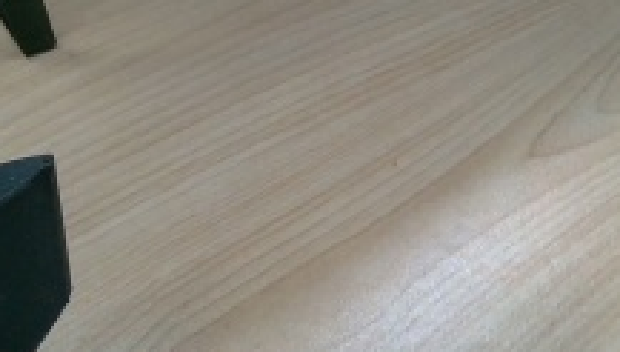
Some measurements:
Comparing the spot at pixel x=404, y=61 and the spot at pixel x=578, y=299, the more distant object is the spot at pixel x=404, y=61.
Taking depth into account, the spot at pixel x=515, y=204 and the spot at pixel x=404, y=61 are 0.057 m apart.
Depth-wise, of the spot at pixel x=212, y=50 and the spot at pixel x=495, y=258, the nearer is the spot at pixel x=495, y=258.
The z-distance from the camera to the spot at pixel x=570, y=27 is 0.181 m.
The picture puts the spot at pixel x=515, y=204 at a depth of 0.133 m.
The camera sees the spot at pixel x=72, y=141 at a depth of 0.152 m.
